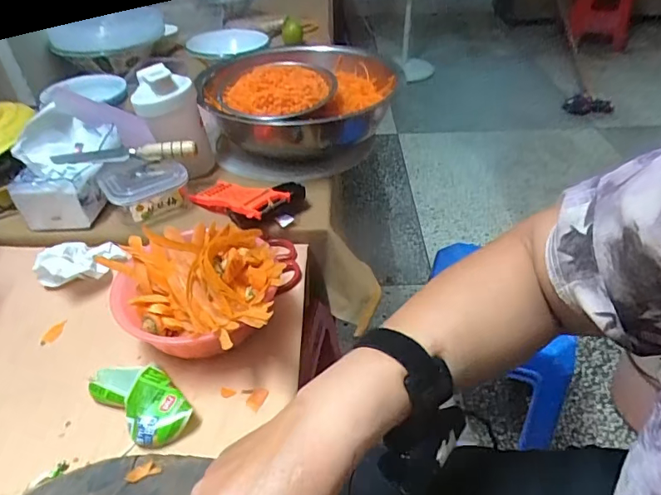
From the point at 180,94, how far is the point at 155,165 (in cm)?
10.7

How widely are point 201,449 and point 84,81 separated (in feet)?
2.25

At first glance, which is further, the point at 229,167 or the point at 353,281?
the point at 229,167

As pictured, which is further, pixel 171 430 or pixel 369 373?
pixel 171 430

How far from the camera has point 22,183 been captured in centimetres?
61.7

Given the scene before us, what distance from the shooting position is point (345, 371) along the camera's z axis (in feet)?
0.98

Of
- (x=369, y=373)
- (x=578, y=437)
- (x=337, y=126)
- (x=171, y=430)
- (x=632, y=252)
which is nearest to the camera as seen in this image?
(x=632, y=252)

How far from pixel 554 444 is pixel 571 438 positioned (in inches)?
1.92

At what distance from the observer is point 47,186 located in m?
0.61

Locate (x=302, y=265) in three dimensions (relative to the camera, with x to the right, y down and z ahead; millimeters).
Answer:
(-37, 24, 624)

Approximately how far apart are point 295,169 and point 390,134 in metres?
1.99

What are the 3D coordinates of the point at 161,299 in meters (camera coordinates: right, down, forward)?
(-0.184, 0.057, 0.518)

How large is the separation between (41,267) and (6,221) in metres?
0.16

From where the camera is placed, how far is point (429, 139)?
2.78 m

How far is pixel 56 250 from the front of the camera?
1.933 ft

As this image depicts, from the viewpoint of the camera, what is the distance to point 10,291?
59.6 cm

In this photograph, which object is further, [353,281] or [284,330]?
[353,281]

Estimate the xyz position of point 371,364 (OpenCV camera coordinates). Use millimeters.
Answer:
(26, 73, 298)

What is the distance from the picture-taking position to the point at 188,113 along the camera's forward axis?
0.70 m

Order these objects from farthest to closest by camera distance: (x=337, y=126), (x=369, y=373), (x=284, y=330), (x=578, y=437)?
(x=578, y=437)
(x=337, y=126)
(x=284, y=330)
(x=369, y=373)

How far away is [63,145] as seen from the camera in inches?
26.77

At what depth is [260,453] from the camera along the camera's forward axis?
0.894 ft

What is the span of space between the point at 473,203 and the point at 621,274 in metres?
1.97
